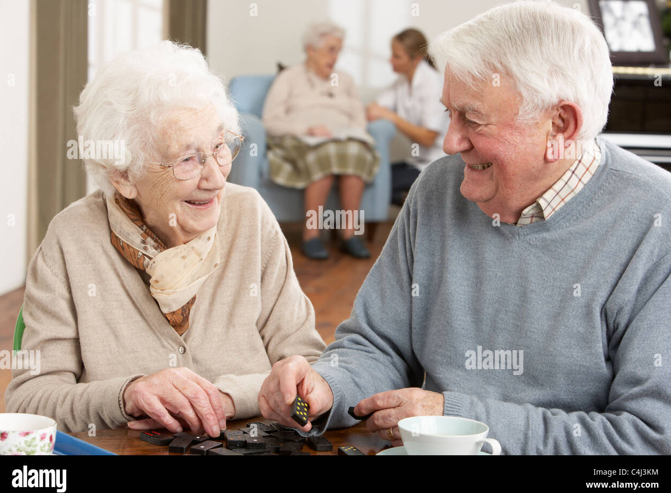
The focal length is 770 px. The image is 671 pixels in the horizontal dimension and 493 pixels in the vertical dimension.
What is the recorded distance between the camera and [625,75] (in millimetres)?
4363

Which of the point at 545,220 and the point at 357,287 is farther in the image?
the point at 357,287

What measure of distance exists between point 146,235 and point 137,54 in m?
0.34

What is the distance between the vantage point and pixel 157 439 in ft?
3.37

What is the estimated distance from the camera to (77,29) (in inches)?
168

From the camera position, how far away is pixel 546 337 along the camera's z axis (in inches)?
47.3

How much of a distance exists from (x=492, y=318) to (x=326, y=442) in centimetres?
39

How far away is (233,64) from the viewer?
269 inches

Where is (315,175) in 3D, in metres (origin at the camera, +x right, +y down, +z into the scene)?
(-0.14, -0.49, 5.32)

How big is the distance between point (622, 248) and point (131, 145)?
2.89ft

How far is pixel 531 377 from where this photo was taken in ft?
4.00

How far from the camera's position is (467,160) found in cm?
127

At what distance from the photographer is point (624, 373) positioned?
3.62 ft

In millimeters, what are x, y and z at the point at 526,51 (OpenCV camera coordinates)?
(285, -290, 1153)

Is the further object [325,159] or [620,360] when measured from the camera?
[325,159]

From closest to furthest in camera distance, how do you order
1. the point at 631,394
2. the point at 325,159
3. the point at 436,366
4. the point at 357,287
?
1. the point at 631,394
2. the point at 436,366
3. the point at 357,287
4. the point at 325,159

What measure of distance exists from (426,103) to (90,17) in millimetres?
2452

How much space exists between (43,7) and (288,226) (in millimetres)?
2826

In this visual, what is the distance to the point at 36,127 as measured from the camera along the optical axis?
417 centimetres

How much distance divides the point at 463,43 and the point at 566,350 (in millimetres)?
496

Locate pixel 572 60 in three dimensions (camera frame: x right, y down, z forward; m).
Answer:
(0.36, -0.28, 1.16)

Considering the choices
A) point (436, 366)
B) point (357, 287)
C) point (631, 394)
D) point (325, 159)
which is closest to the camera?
point (631, 394)

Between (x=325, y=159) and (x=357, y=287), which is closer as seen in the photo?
(x=357, y=287)
